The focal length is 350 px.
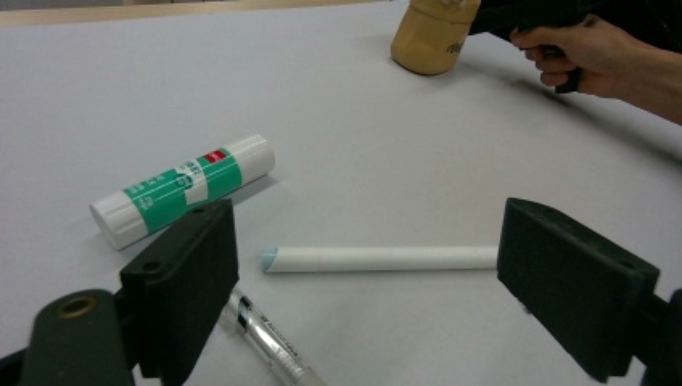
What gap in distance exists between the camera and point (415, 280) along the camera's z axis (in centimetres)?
18.9

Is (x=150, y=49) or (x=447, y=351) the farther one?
(x=150, y=49)

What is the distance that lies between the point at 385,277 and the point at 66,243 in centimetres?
15.8

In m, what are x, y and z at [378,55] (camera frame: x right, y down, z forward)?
(0.045, -0.164, 0.414)

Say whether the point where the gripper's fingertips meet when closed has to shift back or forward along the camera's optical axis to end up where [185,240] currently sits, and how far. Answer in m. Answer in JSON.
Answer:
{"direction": "back", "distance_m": 0.039}

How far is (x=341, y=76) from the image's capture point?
354mm

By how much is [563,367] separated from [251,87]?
29.1 cm

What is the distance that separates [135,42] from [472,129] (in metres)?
0.326

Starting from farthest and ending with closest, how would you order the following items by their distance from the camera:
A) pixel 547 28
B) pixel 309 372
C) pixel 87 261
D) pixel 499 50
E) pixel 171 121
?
1. pixel 499 50
2. pixel 547 28
3. pixel 171 121
4. pixel 87 261
5. pixel 309 372

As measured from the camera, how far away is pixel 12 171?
0.190 metres

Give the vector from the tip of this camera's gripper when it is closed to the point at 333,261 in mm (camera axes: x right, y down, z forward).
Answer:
(-13, 27, 66)

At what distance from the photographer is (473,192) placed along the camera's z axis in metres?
0.256

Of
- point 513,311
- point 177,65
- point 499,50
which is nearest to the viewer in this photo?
point 513,311

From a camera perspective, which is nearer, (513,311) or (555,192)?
(513,311)

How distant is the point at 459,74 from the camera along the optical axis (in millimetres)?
420

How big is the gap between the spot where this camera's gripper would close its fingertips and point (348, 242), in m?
0.089

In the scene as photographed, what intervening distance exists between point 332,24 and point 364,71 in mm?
135

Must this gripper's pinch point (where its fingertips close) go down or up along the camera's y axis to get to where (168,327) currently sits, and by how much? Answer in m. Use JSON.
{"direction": "down", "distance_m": 0.017}

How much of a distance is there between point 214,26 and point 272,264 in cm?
32.9

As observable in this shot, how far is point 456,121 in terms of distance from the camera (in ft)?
1.084

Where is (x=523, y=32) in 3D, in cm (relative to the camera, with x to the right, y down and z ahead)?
(19.5, -17.2, 37.0)

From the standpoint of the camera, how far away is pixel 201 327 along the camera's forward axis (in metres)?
0.075

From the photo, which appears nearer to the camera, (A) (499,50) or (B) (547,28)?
(B) (547,28)

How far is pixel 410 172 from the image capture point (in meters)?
0.259

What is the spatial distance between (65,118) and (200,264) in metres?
0.227

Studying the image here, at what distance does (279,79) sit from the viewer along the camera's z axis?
0.326 metres

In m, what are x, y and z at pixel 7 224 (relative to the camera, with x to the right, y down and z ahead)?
(-0.160, 0.015, 0.167)
